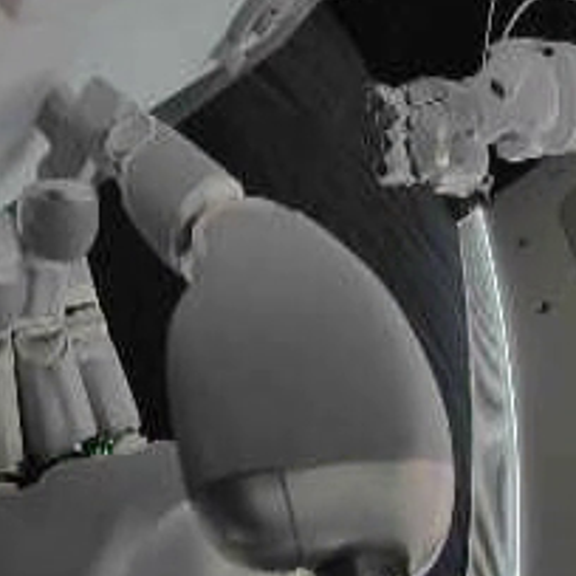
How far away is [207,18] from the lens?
18.9 centimetres

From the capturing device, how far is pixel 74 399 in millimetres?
92

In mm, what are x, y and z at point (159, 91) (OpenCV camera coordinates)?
(-78, -101, 220)

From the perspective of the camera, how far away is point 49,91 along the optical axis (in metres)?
0.10

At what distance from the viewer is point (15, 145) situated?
104mm

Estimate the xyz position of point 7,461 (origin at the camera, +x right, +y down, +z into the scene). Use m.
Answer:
(-0.065, 0.037, 0.072)

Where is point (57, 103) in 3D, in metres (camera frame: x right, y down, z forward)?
(-0.072, -0.048, 0.100)

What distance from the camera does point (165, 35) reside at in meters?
0.15

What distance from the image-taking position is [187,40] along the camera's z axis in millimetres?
188

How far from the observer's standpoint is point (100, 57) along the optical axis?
114mm

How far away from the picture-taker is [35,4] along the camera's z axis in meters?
0.05

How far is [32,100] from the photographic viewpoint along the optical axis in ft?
0.30
